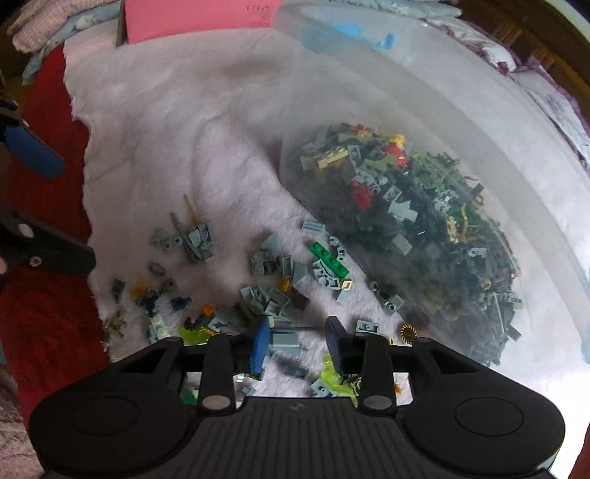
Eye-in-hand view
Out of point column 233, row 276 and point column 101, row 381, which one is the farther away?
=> Point column 233, row 276, it's more distant.
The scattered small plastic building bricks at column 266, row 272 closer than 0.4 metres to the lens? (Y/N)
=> Y
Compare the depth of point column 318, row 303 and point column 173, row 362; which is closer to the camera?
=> Looks like point column 173, row 362.
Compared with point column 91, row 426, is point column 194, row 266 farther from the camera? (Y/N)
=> Y
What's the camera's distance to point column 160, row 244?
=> Its depth is about 0.173 metres.
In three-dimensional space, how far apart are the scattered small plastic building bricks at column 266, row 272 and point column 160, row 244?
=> 0.076 metres or so.
